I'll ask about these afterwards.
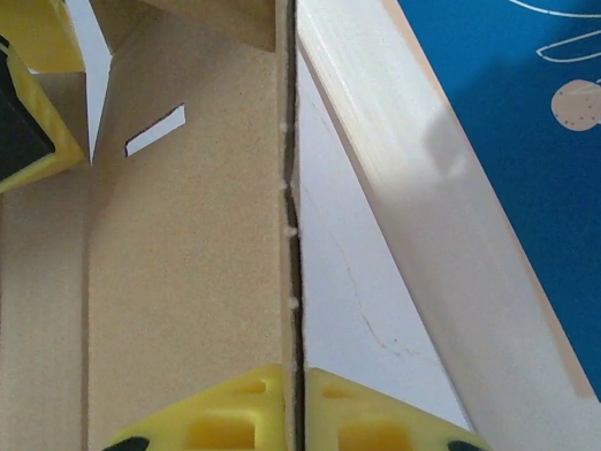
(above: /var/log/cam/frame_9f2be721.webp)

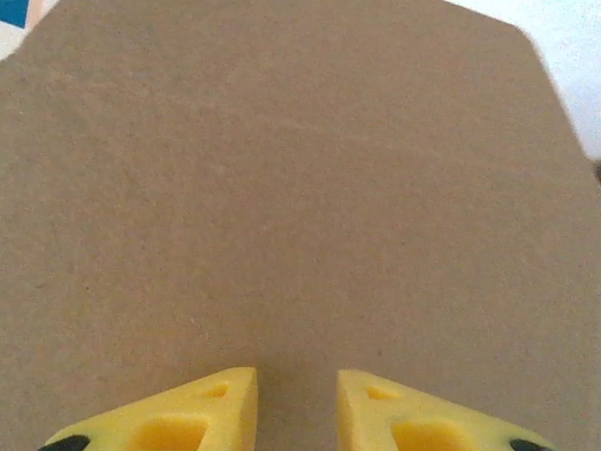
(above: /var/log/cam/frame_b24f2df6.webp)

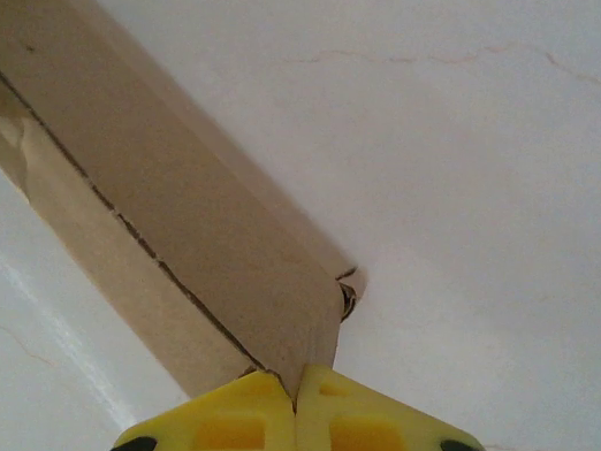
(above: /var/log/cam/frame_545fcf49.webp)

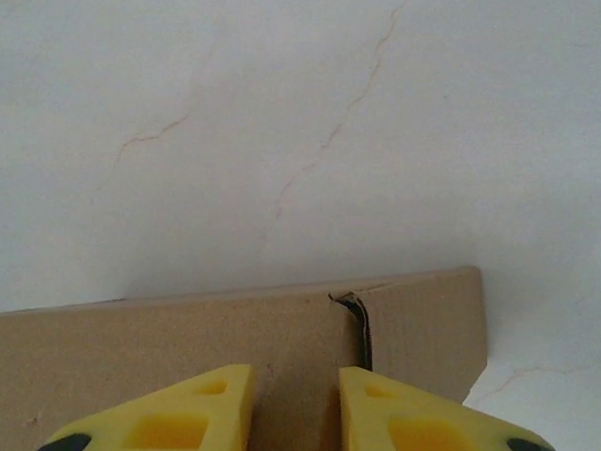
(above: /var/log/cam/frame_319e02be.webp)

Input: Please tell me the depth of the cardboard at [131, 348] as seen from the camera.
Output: Around 12.2 cm.
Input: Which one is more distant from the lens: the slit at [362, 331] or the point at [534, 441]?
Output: The slit at [362, 331] is farther.
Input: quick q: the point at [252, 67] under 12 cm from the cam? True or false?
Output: false
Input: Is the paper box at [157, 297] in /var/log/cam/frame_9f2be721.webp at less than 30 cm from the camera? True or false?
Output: true
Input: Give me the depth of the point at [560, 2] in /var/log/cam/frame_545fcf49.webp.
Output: The point at [560, 2] in /var/log/cam/frame_545fcf49.webp sits about 31.8 cm away.
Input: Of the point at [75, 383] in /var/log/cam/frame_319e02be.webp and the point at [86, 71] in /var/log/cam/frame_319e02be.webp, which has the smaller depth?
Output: The point at [75, 383] in /var/log/cam/frame_319e02be.webp is in front.
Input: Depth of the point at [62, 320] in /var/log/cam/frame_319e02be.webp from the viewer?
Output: Somewhere near 14.3 cm.
